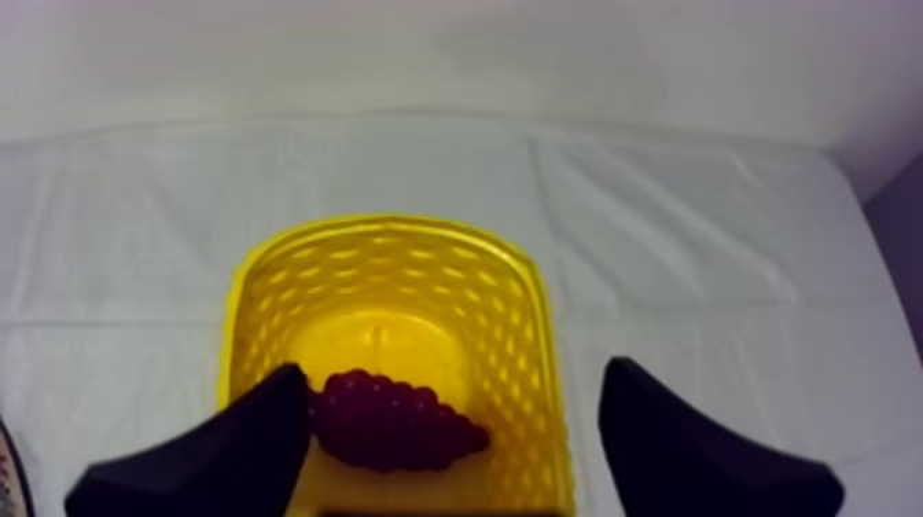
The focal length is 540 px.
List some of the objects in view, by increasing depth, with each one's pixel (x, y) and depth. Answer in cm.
- purple grape bunch: [361, 418]; 30.2 cm
- yellow plastic basket: [459, 311]; 36.9 cm
- white tablecloth: [750, 279]; 46.7 cm

